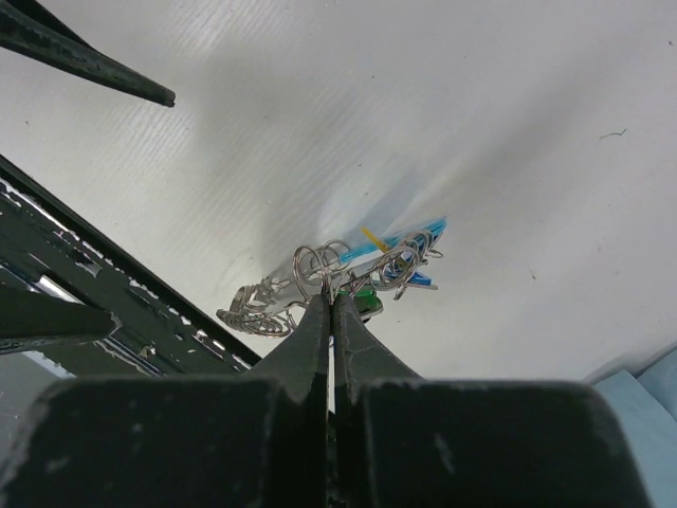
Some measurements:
Along the camera's viewing axis, the surface at (x=493, y=232) is 30.3 cm out.
Along the camera's viewing axis, the surface at (x=669, y=329) is 33.0 cm out.
Along the camera's viewing axis, the surface at (x=665, y=235) is 30.1 cm out.
Along the camera's viewing axis, the surface at (x=444, y=182) is 29.1 cm out.
Along the camera's viewing axis, the surface at (x=246, y=346) is 34.5 cm out.
